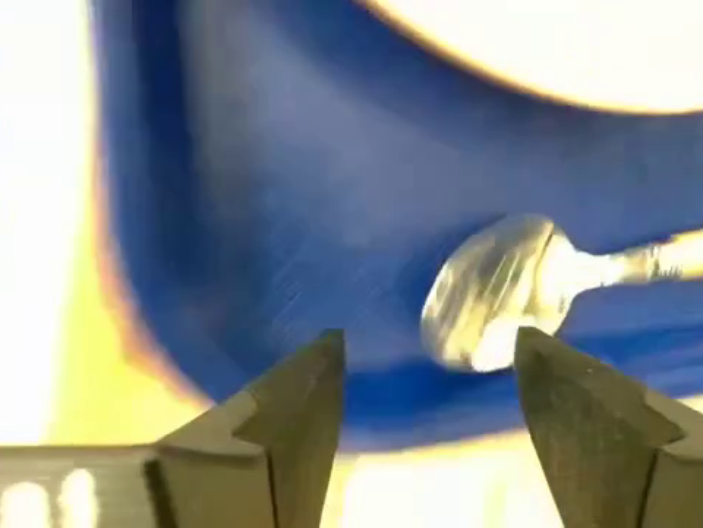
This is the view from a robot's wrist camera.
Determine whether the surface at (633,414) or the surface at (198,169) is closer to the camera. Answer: the surface at (633,414)
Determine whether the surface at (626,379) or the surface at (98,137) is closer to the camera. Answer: the surface at (626,379)
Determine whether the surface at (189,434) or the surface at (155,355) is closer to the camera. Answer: the surface at (189,434)
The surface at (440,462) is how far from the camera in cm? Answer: about 15.4 cm
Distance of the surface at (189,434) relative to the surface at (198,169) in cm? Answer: about 8.6 cm
